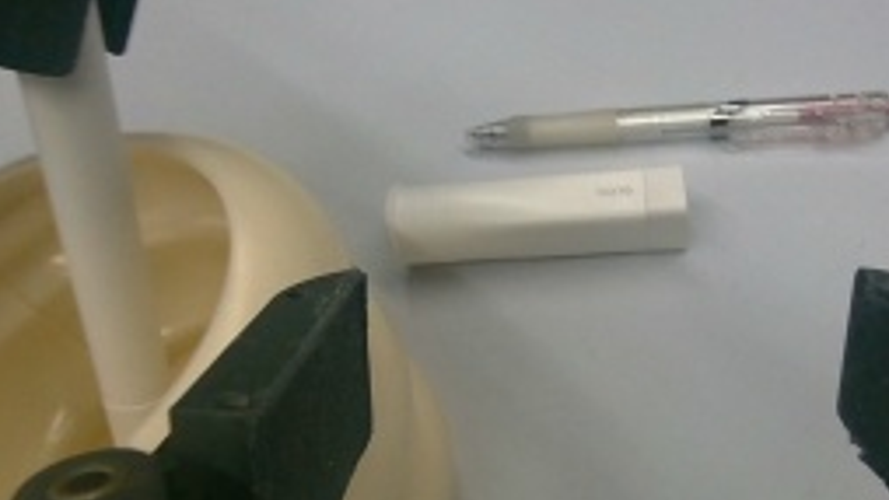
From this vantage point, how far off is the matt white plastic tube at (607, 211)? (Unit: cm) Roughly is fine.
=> ~22 cm
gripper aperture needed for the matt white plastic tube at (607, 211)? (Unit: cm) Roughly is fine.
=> ~2 cm
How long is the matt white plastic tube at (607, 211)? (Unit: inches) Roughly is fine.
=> ~3 in
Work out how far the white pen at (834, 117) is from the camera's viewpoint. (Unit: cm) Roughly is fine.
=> ~24 cm
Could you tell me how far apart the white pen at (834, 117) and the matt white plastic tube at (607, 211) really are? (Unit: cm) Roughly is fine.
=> ~8 cm
